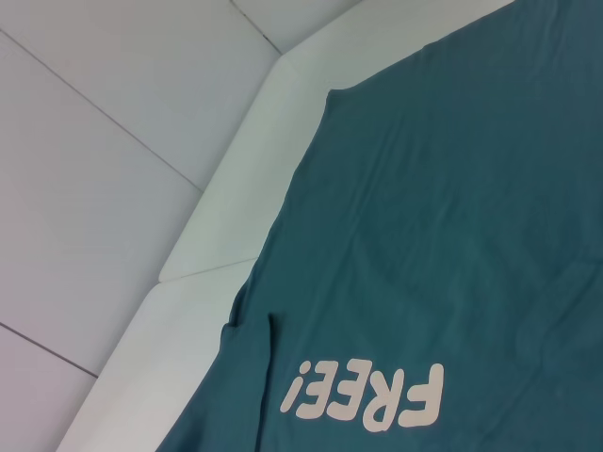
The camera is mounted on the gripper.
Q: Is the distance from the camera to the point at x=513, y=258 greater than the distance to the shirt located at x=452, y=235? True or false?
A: False.
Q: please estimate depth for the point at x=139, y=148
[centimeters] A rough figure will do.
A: 106
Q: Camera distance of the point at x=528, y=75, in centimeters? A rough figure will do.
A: 56
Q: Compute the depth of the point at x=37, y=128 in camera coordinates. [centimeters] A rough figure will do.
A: 94
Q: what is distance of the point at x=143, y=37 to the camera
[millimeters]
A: 1109
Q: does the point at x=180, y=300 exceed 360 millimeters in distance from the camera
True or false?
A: True.
